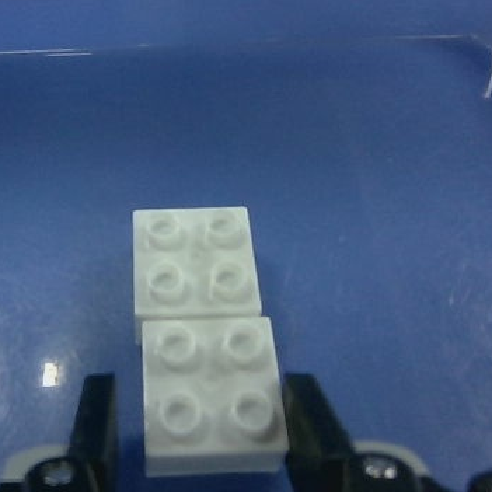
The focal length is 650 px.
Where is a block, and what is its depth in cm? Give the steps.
Position in the image: (212, 398)
Endpoints: (211, 318), (216, 472)
Size in the image = √((216 - 211)² + (472 - 318)²) = 154 px
True size ≈ 3.5 cm
Distance = focal length × true size / size in the image = 650 × 3.5 / 154 = 14.8 cm
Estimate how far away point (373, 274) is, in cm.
19.2
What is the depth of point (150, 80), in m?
0.242
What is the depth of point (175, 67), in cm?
24.6
